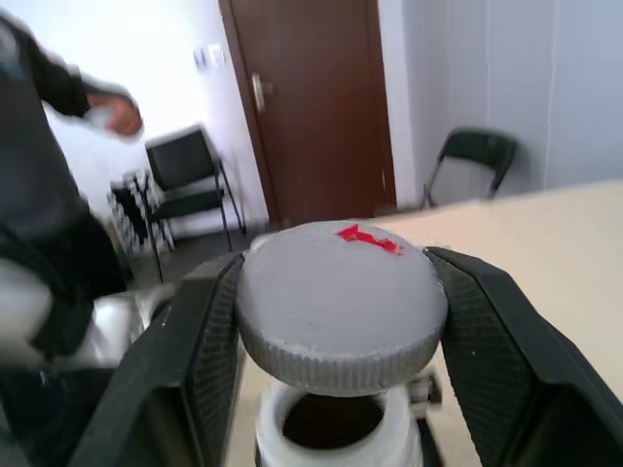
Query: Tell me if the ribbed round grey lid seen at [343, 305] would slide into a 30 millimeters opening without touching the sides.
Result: Nope
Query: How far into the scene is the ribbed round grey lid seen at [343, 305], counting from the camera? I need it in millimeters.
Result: 82
